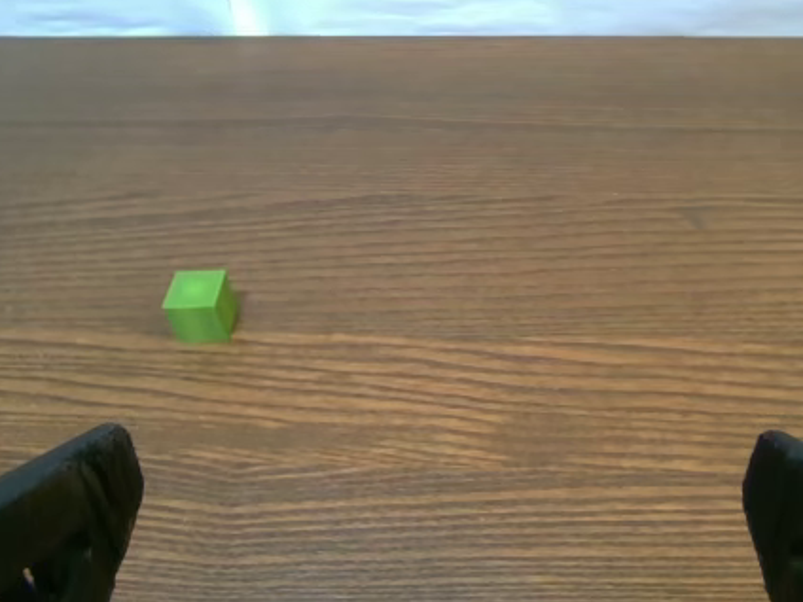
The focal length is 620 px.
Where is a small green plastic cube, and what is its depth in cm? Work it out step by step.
Position in the image: (199, 301)
Endpoints: (163, 306), (237, 306)
Size in pixels = 237 - 163 = 74 px
Actual size ~ 3.6 cm
Depth = focal length * actual size / size in pixels = 620 * 3.6 / 74 = 30.2 cm
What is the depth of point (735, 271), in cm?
35.2
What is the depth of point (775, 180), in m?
0.42
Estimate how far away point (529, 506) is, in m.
0.25
